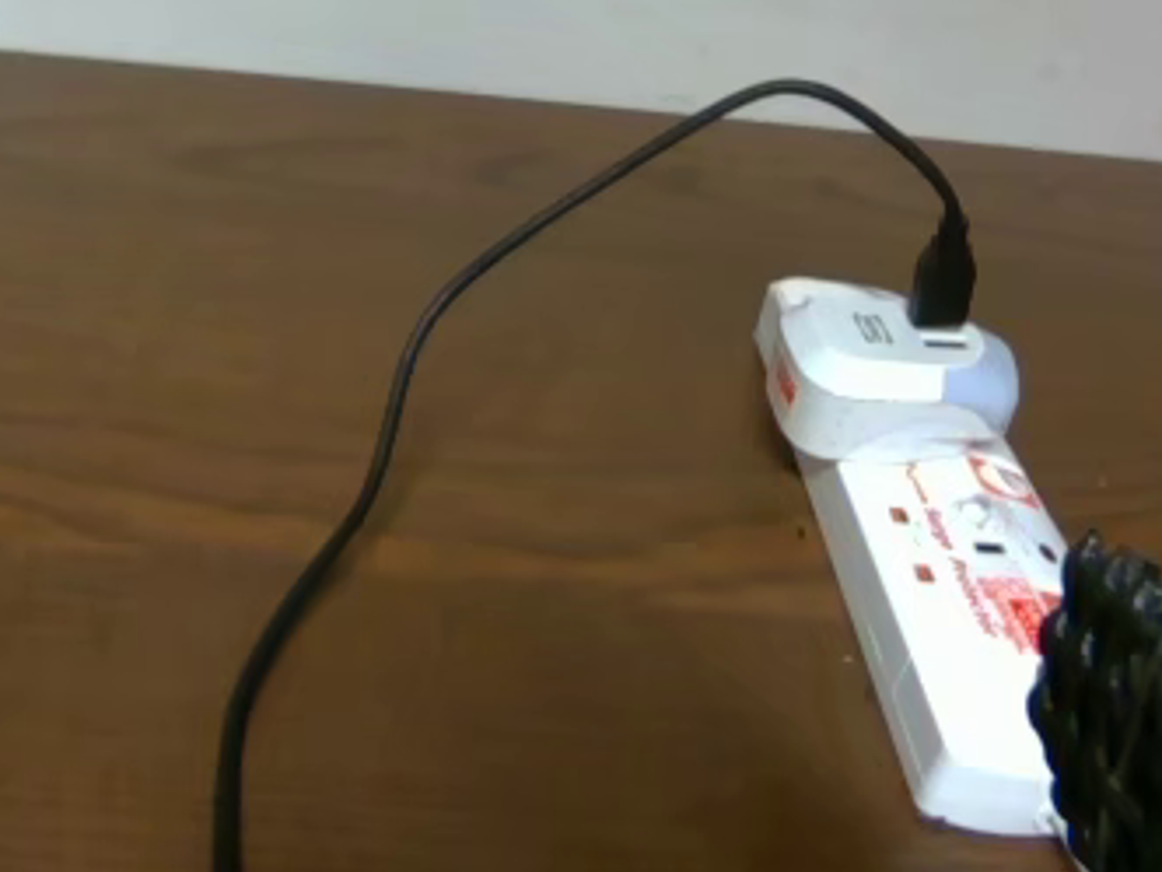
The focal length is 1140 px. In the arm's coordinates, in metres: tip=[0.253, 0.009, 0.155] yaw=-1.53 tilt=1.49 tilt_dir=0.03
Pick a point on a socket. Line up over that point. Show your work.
Socket: pixel (964, 611)
Spot straight below the gripper: below the image
Gap right in the image ≈ 0.138 m
Gap up in the image ≈ 0.147 m
Image right, in the arm's axes = (cos(yaw), sin(yaw)) = (cos(-1.53), sin(-1.53)) = (0.041, -0.999)
Image up, in the arm's axes = (-sin(yaw), cos(yaw)) = (0.999, 0.041)
Move = gap right · image right + gap up · image up = 0.138 · (0.041, -0.999) + 0.147 · (0.999, 0.041) = (0.153, -0.132) m
Goal = tip + move = (0.253, 0.009) + (0.153, -0.132) = (0.406, -0.123) m
Distance to move = √(0.153² + (-0.132)²) = 0.202 m
Lined up before the move (within 0.02 m)? 0.202 ≥ 0.02, so no
